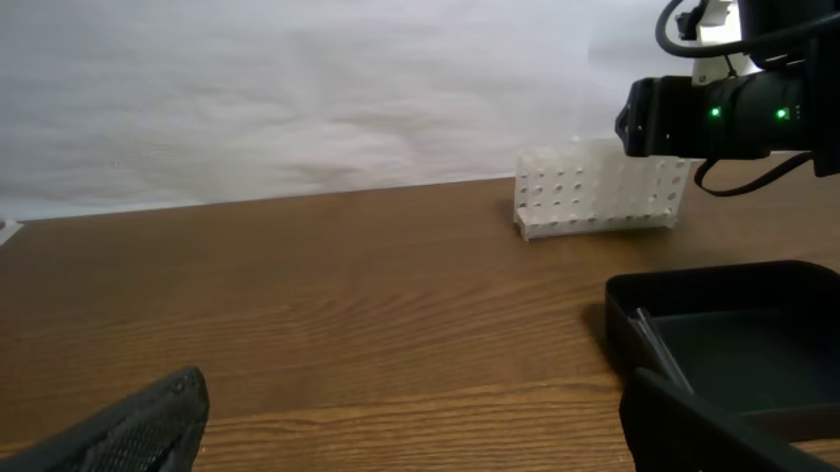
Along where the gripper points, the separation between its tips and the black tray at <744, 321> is 22.6 centimeters.
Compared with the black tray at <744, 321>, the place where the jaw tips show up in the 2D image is lower.
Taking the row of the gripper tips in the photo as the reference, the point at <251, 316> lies above it.
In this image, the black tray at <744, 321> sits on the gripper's right.
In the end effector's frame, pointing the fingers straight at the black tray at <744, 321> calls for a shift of 26.1 centimeters to the right and 14.4 centimeters down.
